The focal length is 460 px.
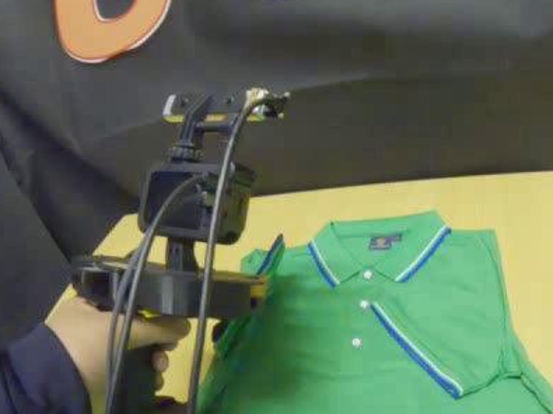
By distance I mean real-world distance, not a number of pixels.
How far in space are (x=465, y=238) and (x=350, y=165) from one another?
24.6 centimetres

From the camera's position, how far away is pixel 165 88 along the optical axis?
0.713 m

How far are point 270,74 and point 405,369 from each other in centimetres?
48.6

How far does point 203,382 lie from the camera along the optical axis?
1.455ft

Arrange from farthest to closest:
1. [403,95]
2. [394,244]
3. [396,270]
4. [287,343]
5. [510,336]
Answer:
[403,95] > [394,244] > [396,270] > [287,343] > [510,336]

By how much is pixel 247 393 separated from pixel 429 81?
48.1 cm

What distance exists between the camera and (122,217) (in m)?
0.903

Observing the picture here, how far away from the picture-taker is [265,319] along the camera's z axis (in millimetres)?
498

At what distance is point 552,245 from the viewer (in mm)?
441

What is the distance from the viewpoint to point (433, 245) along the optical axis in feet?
1.670

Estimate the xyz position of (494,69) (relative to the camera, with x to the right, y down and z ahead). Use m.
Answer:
(0.264, -0.213, 0.515)

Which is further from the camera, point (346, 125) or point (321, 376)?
point (346, 125)

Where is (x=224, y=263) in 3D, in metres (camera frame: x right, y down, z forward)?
(-0.075, 0.085, 0.631)

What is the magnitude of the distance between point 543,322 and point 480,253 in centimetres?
13.1

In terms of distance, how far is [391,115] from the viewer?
614 millimetres

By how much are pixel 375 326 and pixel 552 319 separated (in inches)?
6.98

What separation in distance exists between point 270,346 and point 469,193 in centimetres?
36.1

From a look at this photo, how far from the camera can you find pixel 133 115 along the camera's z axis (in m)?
0.758

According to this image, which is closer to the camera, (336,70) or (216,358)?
(216,358)

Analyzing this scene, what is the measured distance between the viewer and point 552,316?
35.7 centimetres

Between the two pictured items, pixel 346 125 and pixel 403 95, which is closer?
pixel 403 95

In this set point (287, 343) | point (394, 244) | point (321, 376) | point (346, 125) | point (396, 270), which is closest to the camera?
point (321, 376)

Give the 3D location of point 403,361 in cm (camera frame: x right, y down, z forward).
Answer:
(11.0, 16.0, 37.8)
